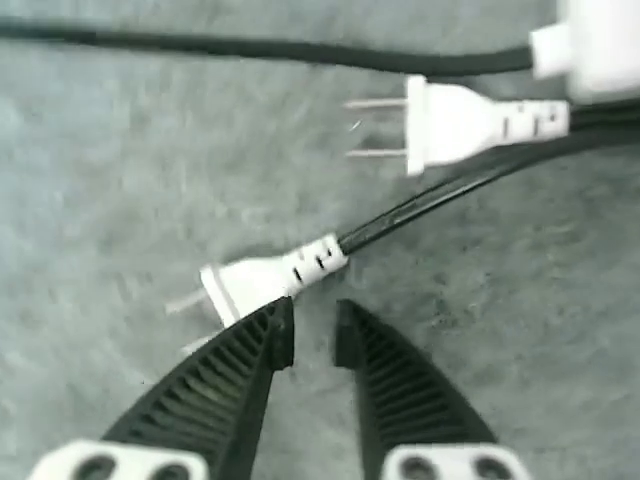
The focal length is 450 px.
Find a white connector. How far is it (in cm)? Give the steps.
Position in the image: (454, 124)
Edges: (446, 84), (466, 158)
Apparent size = √((466 - 446)² + (158 - 84)²) = 77 px
Real size ≈ 2.0 cm
Distance from the camera = focal length × real size / apparent size = 450 × 2.0 / 77 = 11.7 cm
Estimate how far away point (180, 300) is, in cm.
15.5
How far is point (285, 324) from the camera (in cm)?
11.5
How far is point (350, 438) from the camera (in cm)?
14.2
